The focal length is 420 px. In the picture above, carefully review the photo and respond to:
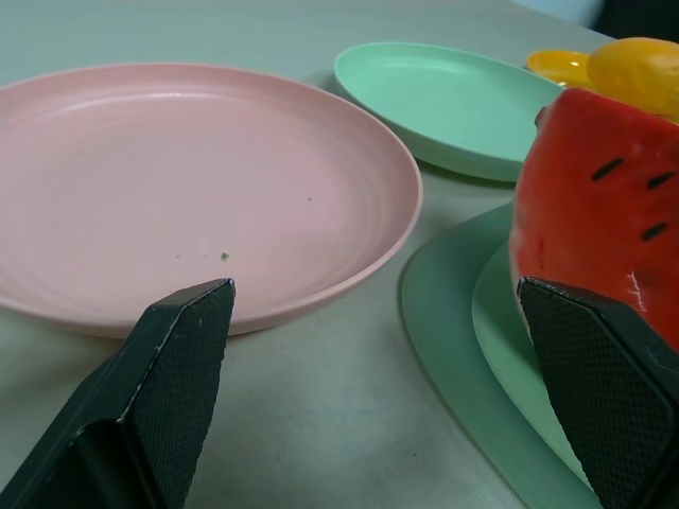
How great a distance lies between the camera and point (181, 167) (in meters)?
0.210

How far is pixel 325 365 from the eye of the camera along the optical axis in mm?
142

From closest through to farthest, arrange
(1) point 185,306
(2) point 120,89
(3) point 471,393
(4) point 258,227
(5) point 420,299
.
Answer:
(1) point 185,306 < (3) point 471,393 < (5) point 420,299 < (4) point 258,227 < (2) point 120,89

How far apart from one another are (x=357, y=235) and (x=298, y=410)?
0.269 feet

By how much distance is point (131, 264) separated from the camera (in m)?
0.158

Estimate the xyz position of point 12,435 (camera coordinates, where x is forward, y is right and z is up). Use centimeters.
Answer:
(11.2, -8.9, -4.9)

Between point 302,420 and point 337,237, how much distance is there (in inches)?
3.25

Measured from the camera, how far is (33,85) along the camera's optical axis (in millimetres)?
207

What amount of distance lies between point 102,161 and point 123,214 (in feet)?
0.141

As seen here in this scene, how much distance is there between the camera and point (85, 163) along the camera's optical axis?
0.198m

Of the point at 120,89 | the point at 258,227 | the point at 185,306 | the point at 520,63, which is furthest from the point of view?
the point at 520,63

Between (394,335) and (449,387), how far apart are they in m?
0.027

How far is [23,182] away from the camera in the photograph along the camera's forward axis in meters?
0.181

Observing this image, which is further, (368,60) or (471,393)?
(368,60)

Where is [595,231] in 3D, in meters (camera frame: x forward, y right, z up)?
(0.118, 0.073, 0.007)

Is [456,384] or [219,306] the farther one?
[456,384]

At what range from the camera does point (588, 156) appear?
119mm

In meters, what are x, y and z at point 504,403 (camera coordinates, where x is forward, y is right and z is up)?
(0.133, 0.053, -0.047)

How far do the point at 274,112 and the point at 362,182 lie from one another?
86mm

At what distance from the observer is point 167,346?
68 millimetres

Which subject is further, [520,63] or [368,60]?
[520,63]

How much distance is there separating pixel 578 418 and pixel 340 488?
0.066 m

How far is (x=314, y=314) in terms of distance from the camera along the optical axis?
15.7cm
